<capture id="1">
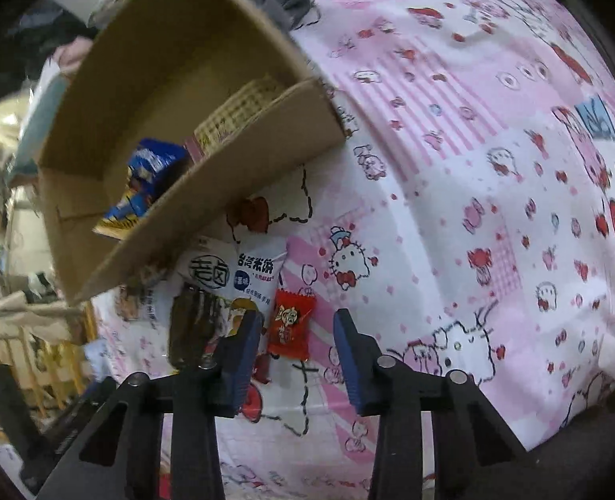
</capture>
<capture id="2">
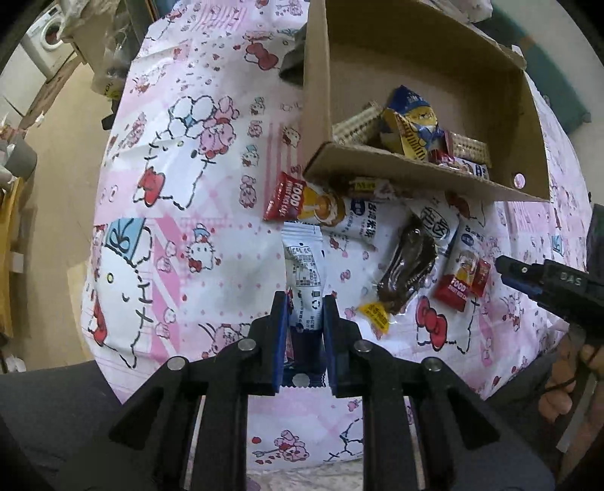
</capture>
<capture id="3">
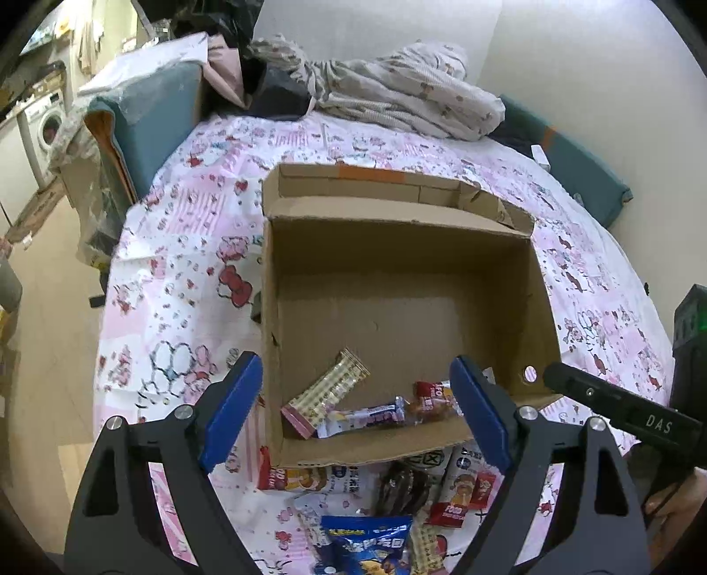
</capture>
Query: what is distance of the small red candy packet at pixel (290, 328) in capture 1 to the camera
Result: 14.6 cm
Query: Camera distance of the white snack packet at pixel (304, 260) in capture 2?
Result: 12.5 cm
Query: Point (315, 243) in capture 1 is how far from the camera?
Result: 15.7 cm
